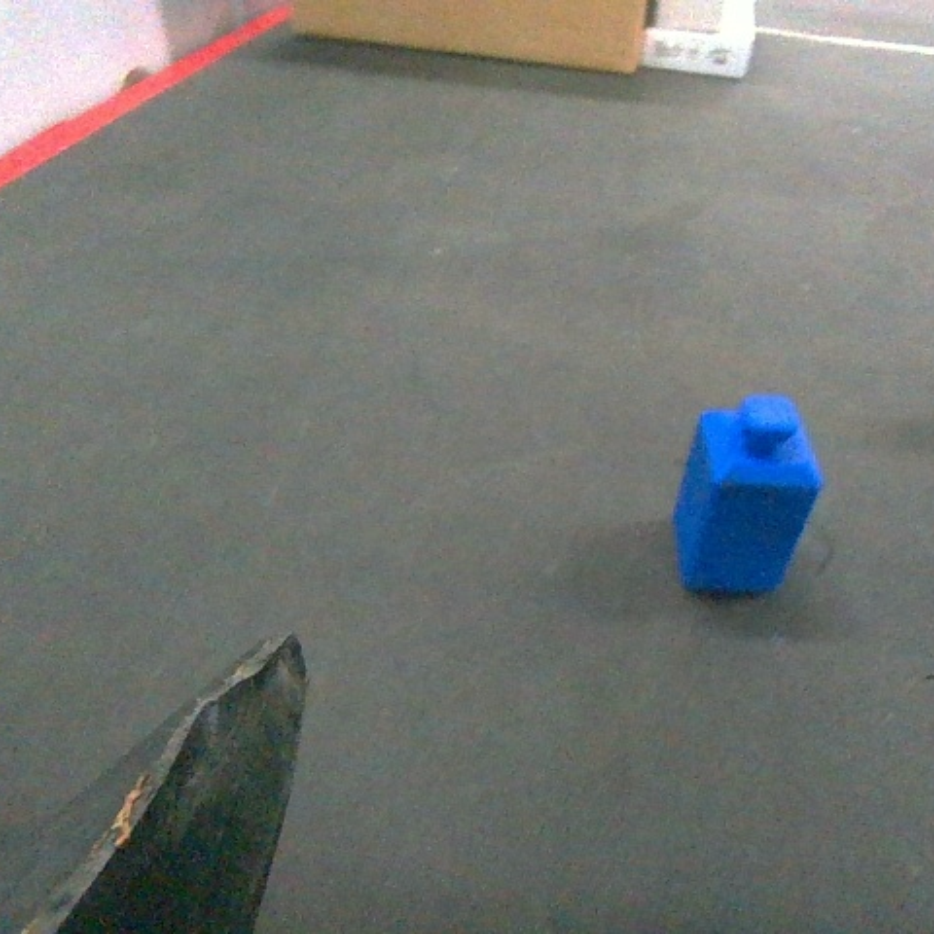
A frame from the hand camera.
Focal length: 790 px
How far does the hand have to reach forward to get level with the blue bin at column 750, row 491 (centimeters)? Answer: Roughly 19.5 cm.
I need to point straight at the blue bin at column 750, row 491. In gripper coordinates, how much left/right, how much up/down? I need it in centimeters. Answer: Right 7.1 cm, then down 9.2 cm.
